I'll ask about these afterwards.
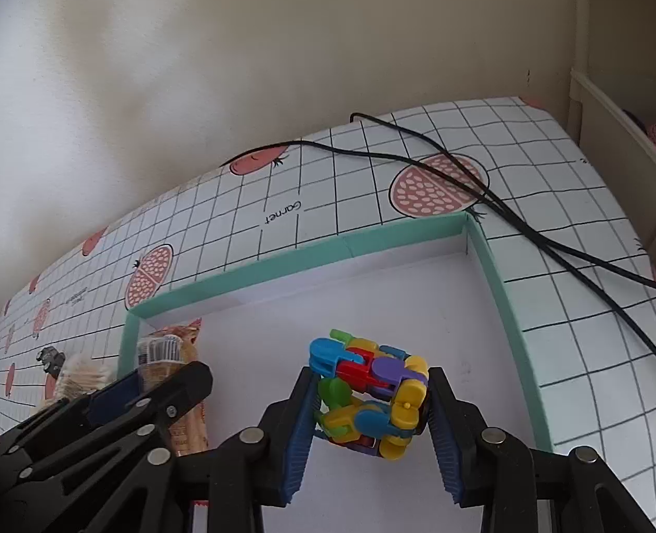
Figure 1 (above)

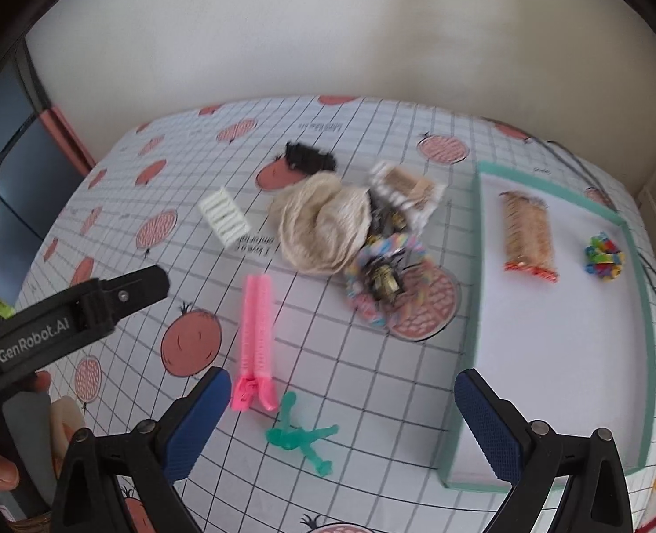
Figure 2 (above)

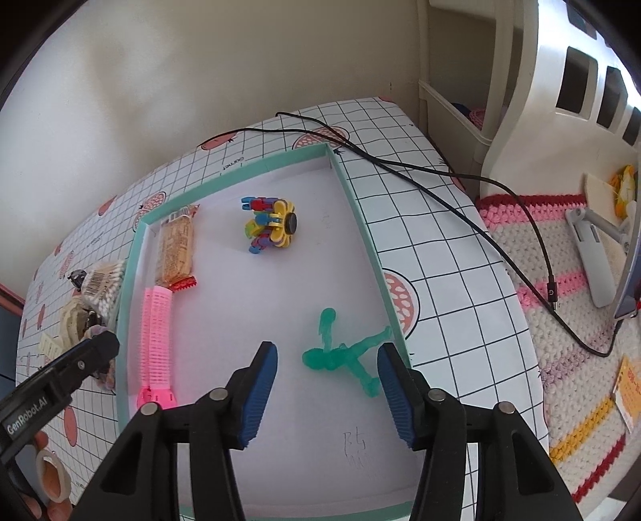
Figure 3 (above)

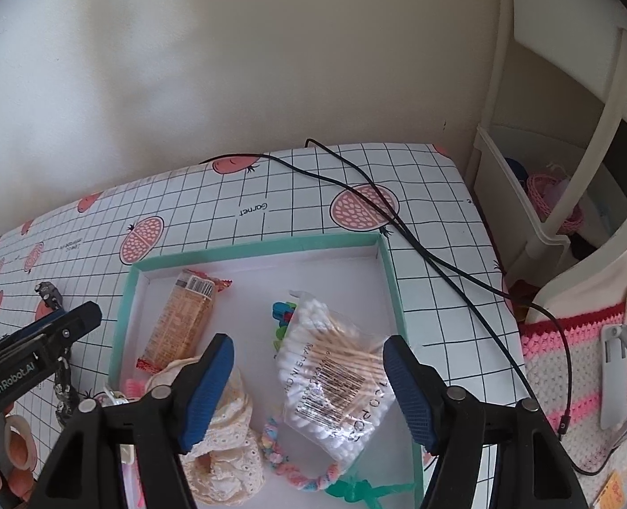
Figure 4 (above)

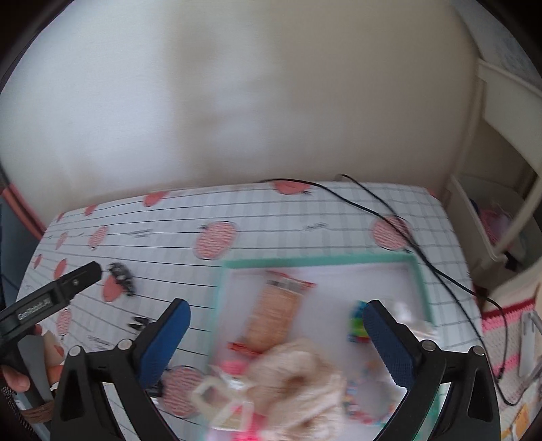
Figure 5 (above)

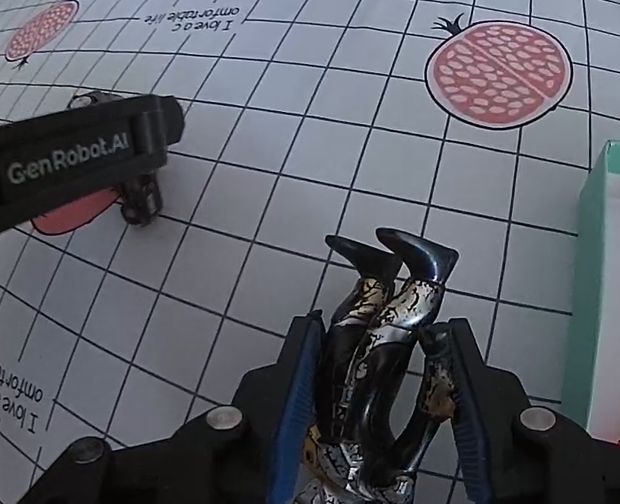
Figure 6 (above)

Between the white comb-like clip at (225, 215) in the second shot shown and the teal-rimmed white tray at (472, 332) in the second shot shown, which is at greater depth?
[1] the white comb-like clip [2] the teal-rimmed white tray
1

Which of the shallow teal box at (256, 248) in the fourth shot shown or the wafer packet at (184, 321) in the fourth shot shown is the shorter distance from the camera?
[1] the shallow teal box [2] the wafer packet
2

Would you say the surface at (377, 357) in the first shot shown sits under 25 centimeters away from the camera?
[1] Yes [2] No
1

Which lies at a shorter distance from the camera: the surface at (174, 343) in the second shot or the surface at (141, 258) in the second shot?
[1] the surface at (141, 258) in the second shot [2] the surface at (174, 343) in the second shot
2

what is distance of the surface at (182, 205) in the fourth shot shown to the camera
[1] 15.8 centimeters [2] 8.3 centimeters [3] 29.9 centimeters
3

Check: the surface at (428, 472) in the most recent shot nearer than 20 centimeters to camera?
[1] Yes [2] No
1

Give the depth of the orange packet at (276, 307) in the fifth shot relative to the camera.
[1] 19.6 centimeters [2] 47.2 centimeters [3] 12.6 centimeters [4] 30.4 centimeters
1

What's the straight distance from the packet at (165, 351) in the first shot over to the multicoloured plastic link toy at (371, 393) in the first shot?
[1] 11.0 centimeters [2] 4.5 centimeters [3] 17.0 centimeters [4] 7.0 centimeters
1

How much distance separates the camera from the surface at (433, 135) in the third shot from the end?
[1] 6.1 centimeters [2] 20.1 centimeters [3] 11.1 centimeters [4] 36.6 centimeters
4

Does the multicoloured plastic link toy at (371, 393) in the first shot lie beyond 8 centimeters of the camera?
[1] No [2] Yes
2

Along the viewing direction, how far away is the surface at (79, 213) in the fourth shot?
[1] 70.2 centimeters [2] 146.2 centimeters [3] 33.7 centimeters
3

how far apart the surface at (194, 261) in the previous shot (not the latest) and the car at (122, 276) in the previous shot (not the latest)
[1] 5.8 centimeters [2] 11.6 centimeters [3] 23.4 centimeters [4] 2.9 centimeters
2

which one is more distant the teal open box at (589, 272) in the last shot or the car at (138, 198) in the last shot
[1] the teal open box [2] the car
2

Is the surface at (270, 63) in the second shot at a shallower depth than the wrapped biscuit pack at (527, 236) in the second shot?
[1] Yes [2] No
2

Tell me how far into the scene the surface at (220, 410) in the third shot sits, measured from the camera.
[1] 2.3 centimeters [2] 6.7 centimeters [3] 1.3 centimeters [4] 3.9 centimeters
2

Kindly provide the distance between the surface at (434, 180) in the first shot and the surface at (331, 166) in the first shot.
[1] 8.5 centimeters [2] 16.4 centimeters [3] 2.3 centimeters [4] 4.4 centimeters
1

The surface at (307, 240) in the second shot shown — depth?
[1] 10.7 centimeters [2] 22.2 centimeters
2

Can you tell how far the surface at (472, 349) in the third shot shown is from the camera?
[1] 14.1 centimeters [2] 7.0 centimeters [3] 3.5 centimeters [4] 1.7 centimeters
1

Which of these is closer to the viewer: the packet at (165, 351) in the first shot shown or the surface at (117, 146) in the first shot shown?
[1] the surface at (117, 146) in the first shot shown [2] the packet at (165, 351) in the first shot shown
2

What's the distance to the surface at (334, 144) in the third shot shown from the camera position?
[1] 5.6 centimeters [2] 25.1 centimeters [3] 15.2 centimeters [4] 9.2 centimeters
2

